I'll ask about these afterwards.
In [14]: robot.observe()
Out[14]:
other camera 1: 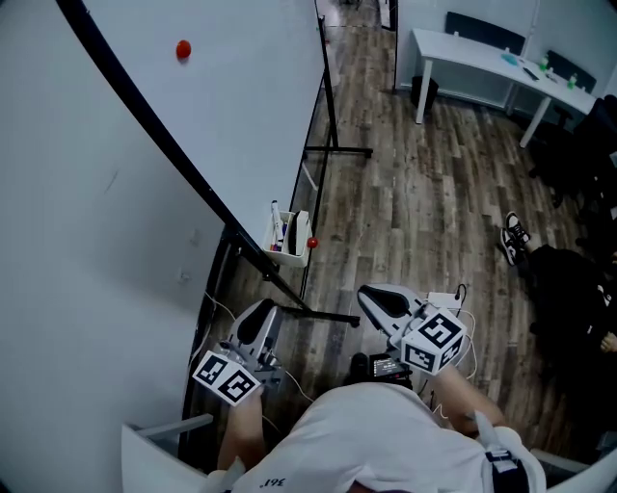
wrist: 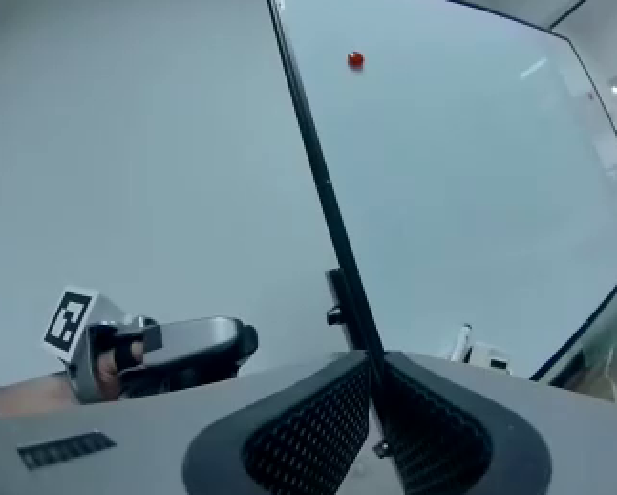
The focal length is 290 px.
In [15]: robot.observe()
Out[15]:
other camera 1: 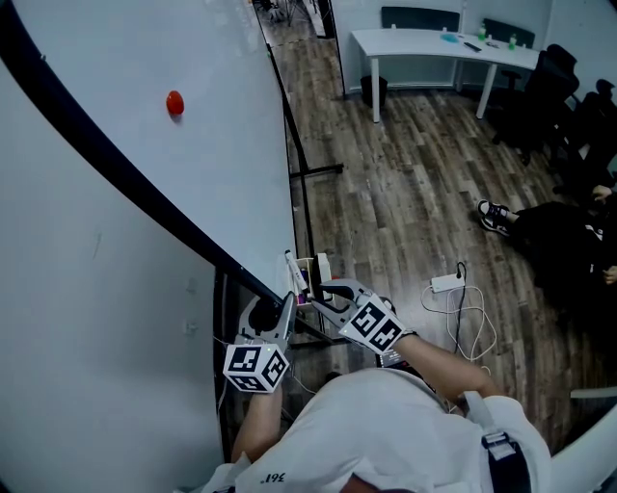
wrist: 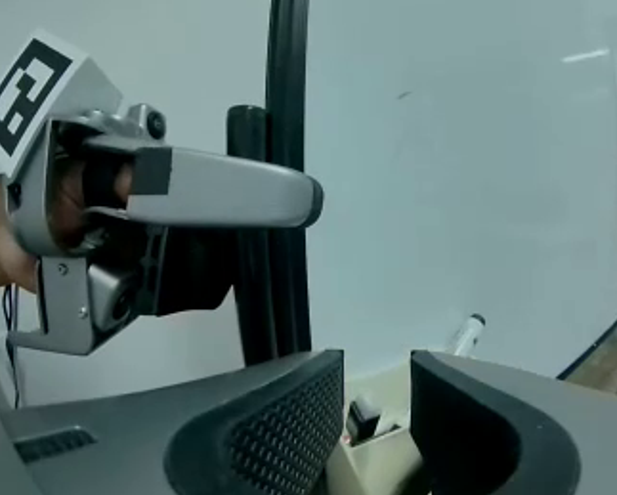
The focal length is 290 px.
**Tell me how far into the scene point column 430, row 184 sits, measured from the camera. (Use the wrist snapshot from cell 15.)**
Around 207 millimeters.

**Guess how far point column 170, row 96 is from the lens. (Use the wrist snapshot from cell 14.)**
It's roughly 1137 millimeters from the lens.

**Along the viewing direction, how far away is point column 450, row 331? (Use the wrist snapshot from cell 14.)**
The camera is 395 millimeters from point column 450, row 331.

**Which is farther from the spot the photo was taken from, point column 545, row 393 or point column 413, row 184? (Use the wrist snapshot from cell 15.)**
Point column 413, row 184 is more distant.

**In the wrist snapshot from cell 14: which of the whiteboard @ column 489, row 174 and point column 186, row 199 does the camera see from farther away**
Point column 186, row 199.

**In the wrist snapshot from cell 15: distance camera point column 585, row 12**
Depth: 227 millimeters.

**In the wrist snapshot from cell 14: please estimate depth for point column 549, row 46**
Roughly 620 millimeters.

